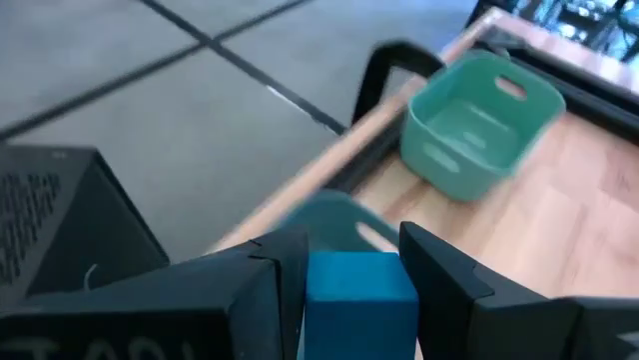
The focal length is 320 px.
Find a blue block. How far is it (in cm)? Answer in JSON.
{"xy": [362, 301], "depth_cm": 8.1}
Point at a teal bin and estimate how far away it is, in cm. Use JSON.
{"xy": [486, 105], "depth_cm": 35.4}
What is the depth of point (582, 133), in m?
0.373
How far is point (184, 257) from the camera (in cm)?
108.3
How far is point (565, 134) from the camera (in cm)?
36.8
